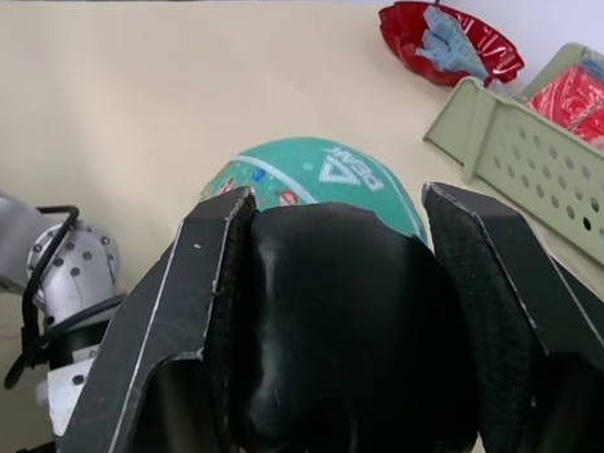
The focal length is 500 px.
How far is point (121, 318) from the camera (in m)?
0.063
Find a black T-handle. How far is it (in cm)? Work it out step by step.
Position in the image: (343, 347)
Opposite edges: (241, 342), (467, 342)
Span in pixels = 467 − 241 = 226 px
True span ≈ 3.4 cm
Distance = focal length × true span / span in pixels = 500 × 3.4 / 226 = 7.5 cm
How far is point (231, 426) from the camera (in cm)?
6.8
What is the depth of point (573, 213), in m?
0.504
